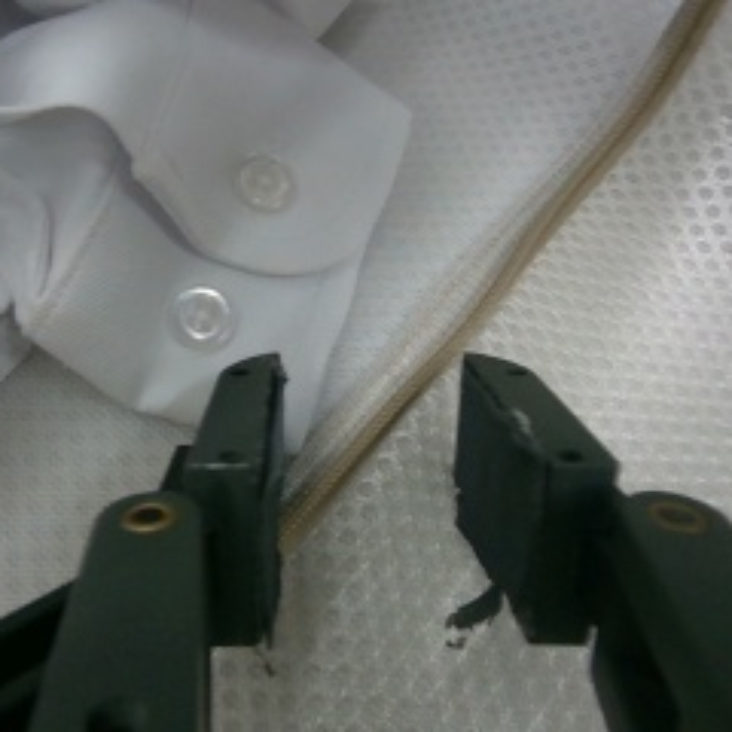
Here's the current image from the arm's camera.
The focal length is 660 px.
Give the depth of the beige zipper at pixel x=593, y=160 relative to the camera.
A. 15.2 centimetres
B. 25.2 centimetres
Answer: A.
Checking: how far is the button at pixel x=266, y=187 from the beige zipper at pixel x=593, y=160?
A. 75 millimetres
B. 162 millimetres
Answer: A.
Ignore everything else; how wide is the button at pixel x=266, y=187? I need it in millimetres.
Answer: 12 millimetres.
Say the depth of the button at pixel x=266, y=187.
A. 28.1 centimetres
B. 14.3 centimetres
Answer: B.
